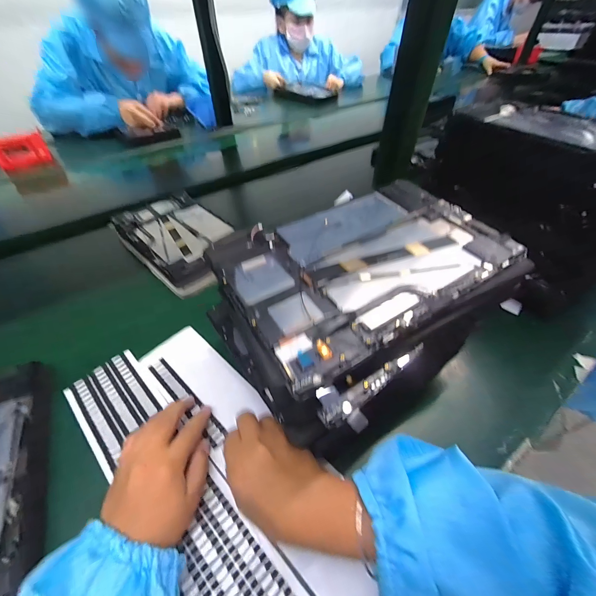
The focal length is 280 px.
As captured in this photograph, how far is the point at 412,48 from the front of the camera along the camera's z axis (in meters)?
0.351

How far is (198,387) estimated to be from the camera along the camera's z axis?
1.038 ft

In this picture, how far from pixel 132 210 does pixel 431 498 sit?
62.1 centimetres

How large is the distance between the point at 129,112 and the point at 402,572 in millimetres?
1122

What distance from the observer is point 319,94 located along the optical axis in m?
1.146

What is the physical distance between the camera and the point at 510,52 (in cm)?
181.9

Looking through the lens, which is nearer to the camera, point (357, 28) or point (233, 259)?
point (233, 259)

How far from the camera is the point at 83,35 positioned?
87.0cm

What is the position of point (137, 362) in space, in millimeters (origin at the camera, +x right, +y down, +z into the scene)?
(-194, 77, 337)

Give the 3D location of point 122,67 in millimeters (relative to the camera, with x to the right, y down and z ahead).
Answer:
(-528, -693, 841)

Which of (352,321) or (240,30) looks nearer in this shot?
(352,321)

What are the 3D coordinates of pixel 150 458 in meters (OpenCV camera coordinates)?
(-0.120, 0.131, 0.227)

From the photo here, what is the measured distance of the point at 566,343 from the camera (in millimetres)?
348

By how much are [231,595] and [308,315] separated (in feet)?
0.710

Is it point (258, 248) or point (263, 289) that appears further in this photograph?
point (258, 248)

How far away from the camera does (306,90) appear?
1162 millimetres

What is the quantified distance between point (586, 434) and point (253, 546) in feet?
3.844

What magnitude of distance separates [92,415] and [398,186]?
16.22 inches

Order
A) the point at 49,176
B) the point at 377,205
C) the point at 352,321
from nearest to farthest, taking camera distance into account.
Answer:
1. the point at 352,321
2. the point at 377,205
3. the point at 49,176

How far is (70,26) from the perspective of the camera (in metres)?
0.847

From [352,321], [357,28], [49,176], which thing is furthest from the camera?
[357,28]

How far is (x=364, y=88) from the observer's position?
1.369 meters

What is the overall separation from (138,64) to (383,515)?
1193mm
